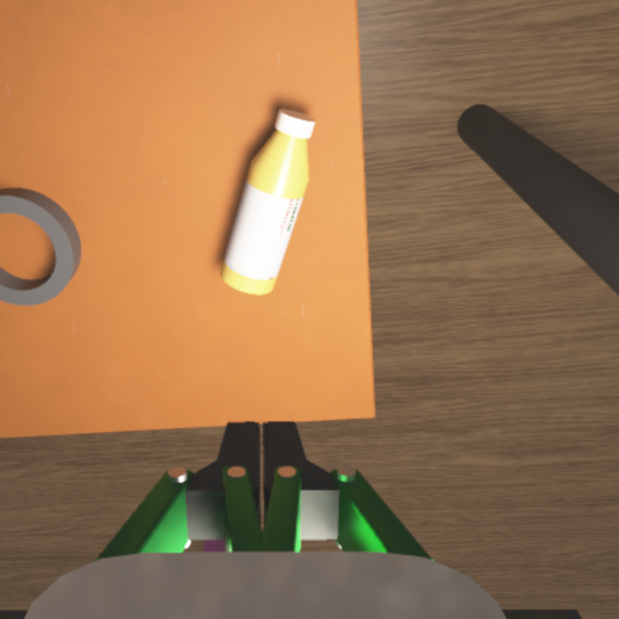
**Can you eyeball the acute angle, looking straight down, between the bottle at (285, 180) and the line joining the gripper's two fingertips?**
About 73 degrees.

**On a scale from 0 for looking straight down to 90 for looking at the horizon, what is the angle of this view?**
About 28 degrees.

